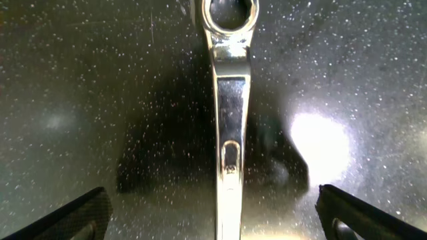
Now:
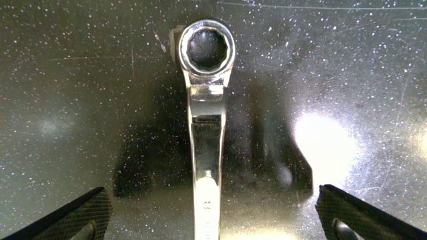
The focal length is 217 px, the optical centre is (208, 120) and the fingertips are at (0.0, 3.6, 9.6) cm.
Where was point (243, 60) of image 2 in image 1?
[264, 22]
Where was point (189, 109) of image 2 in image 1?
[213, 70]
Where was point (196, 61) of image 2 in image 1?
[217, 23]
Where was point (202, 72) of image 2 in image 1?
[225, 31]
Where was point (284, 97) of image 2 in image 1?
[305, 60]
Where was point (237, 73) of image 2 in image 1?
[258, 35]
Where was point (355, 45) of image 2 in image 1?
[380, 4]
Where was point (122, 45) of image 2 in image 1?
[141, 7]
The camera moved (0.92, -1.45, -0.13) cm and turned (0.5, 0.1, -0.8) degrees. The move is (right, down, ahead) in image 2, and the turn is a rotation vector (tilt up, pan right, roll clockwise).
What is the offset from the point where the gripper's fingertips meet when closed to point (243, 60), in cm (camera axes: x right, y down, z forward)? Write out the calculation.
Same point in image 1: (264, 22)
Lens distortion: small
Corrected for the turn = (264, 22) rotated by (-0.5, -0.1, 0.8) degrees = (265, 25)
Disparity in y = 25 − 60 = -35 px
Pixels from centre = 25 − 120 = -95 px
Depth = (focal length × move down − pixels from centre × move ahead) ÷ disparity = (217 × (-1.45) − (-95) × (-0.13)) ÷ (-35) = (-314.65 − 12.35) ÷ (-35) = -327 ÷ (-35) = 9.3 cm
Right of the camera = (x − centre x) × depth ÷ focal length = (243 − 208) × 9.3 ÷ 217 = 1.5 cm
Down from the camera = (y − centre y) × depth ÷ focal length = (60 − 120) × 9.3 ÷ 217 = -2.6 cm
Offset = (right, down, depth) − fingertips = (1.5, -2.6, 9.3) − (0.0, 3.6, 9.6) = (1.5, -6.2, -0.3) cm
Between the fingers? no
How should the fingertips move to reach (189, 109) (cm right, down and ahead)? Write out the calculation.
Same point in image 1: (213, 70)
Lens distortion: small
Corrected for the turn = (213, 70) rotated by (-0.5, -0.1, 0.8) degrees = (213, 72)
Disparity in y = 72 − 109 = -37 px
Pixels from centre = 72 − 120 = -48 px
Depth = (focal length × move down − pixels from centre × move ahead) ÷ disparity = (217 × (-1.45) − (-48) × (-0.13)) ÷ (-37) = (-314.65 − 6.24) ÷ (-37) = -320.89 ÷ (-37) = 8.7 cm
Right of the camera = (x − centre x) × depth ÷ focal length = (189 − 208) × 8.7 ÷ 217 = -0.8 cm
Down from the camera = (y − centre y) × depth ÷ focal length = (109 − 120) × 8.7 ÷ 217 = -0.4 cm
Offset = (right, down, depth) − fingertips = (-0.8, -0.4, 8.7) − (0.0, 3.6, 9.6) = (-0.8, -4.0, -0.9) cm
Between the fingers? no
